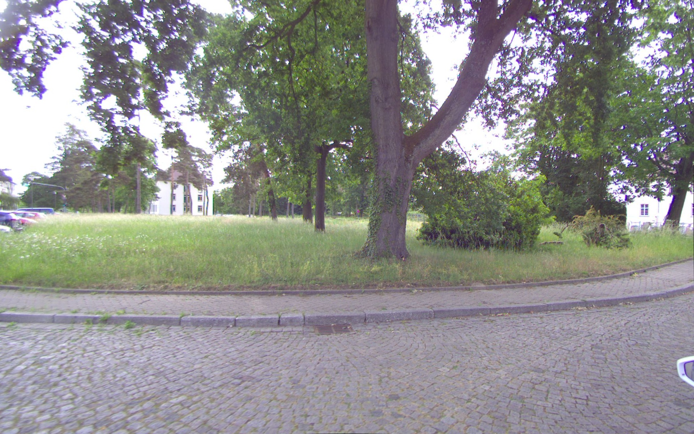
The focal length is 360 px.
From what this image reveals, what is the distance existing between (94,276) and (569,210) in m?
32.7

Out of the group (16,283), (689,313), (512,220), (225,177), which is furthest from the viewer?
(225,177)

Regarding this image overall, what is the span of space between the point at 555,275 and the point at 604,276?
5.30 feet

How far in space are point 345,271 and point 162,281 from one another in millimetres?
3837

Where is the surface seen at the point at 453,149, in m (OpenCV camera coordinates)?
(3.46, -2.24, 11.84)

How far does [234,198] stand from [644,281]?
106ft

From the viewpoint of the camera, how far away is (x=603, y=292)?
24.2 ft

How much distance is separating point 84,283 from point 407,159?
310 inches

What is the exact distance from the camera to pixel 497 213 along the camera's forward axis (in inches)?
480

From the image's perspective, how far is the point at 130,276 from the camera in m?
7.62

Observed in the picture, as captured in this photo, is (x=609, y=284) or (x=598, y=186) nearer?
(x=609, y=284)

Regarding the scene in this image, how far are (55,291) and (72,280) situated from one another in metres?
0.38

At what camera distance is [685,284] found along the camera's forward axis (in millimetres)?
8654

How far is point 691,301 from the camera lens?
7026mm

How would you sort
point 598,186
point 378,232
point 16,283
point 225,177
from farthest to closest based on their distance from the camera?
point 225,177
point 598,186
point 378,232
point 16,283

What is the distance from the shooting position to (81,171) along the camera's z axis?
75.7 metres

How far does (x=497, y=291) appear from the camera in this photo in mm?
7383

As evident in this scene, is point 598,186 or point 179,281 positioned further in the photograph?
point 598,186

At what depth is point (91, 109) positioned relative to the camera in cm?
642

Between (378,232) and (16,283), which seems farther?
(378,232)

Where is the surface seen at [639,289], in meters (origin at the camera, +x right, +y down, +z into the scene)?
(6.35, 1.47, 7.78)

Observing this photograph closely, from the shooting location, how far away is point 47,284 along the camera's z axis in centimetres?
695

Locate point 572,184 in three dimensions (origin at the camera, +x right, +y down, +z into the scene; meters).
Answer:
(20.48, -3.13, 32.66)
